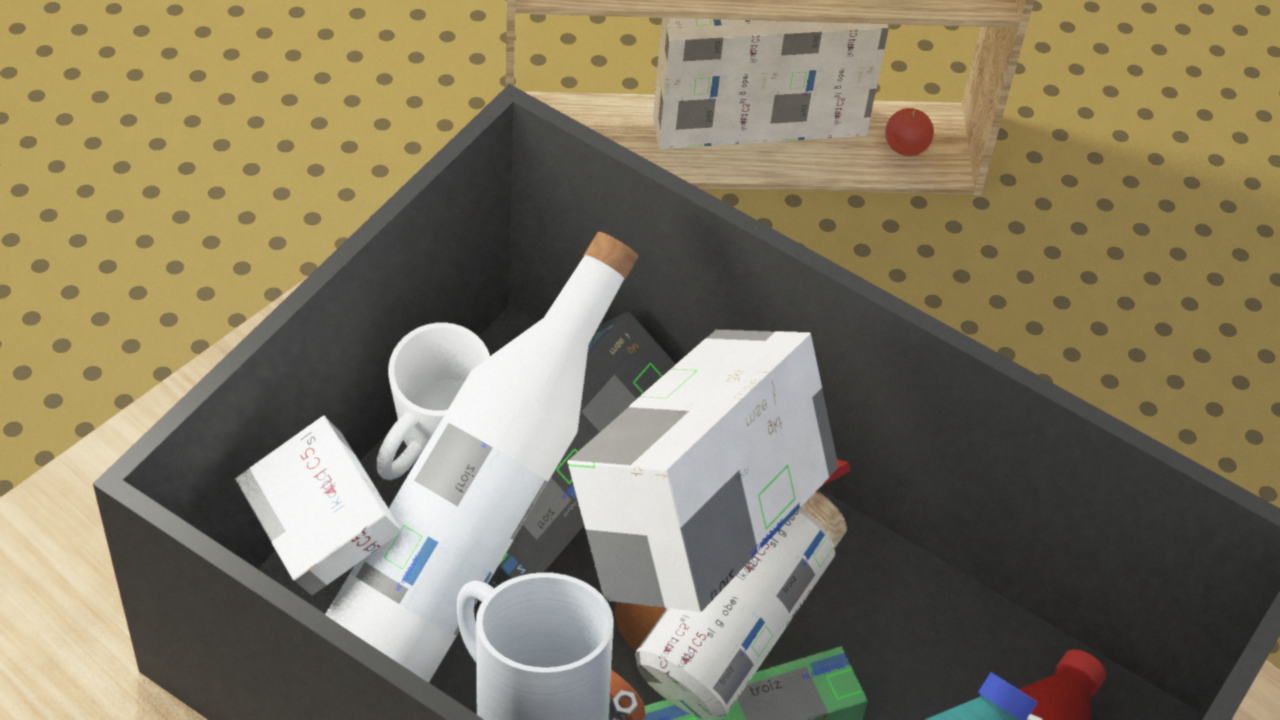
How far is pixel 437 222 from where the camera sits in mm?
1461

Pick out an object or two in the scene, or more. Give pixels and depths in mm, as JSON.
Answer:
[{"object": "box", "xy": [704, 468], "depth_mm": 1231}, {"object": "mug", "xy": [428, 385], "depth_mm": 1500}]

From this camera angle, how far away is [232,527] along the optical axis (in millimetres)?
1426

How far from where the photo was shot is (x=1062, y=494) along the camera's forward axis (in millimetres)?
1400

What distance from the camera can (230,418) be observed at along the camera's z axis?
134.7cm

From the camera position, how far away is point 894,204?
297.1cm

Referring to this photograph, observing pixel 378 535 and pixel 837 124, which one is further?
pixel 837 124

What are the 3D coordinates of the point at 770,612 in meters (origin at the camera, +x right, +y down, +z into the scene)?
(0.079, 0.154, 1.349)

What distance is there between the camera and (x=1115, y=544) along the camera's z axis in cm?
140.2

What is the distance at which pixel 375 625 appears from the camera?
133.0 centimetres

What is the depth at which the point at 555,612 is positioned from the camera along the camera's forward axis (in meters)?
1.294

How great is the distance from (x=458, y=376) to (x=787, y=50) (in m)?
1.470

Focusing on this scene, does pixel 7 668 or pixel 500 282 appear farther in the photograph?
pixel 500 282

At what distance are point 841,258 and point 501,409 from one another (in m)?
1.609

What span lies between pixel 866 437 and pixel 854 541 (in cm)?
8.9

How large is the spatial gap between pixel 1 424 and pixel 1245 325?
5.166ft

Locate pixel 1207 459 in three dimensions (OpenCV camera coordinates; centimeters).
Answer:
(70.3, 12.3, 274.7)

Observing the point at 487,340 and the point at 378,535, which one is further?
the point at 487,340
